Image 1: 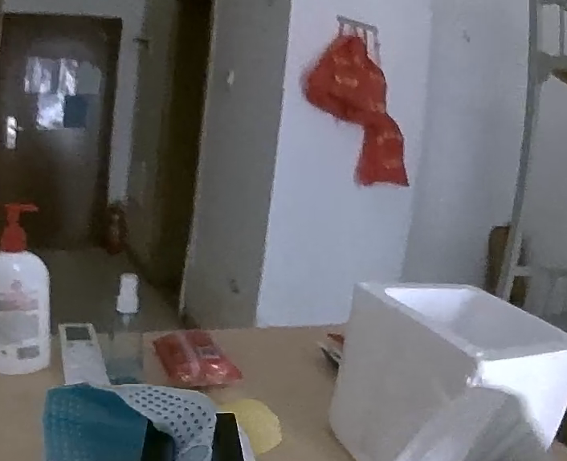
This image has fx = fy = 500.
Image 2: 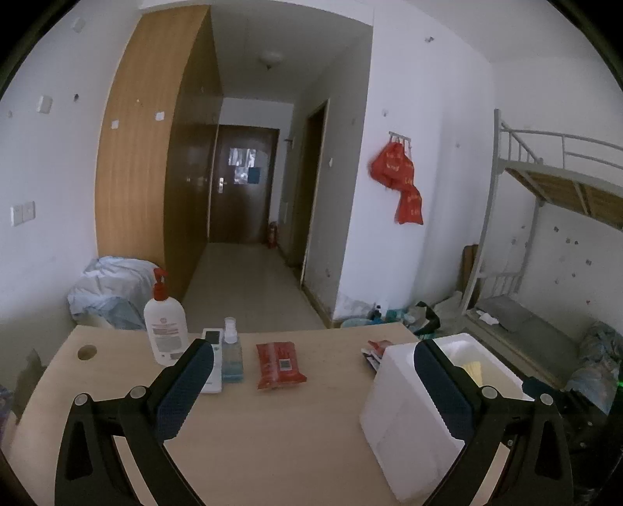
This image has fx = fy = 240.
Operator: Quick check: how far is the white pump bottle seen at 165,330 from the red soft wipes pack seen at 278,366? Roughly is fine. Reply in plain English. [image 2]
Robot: Looks like 0.2 meters.
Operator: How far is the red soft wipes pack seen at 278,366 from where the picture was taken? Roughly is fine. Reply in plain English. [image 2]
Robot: Estimated at 0.4 meters.
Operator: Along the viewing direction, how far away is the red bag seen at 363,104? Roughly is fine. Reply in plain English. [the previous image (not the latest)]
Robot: Around 1.8 meters.
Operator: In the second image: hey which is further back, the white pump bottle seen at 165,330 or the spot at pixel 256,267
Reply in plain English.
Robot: The spot at pixel 256,267 is the farther one.
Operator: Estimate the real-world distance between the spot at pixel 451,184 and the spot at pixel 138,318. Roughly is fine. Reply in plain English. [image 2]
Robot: 2.5 meters
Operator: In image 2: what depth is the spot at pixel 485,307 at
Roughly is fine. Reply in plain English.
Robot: 1.4 meters.
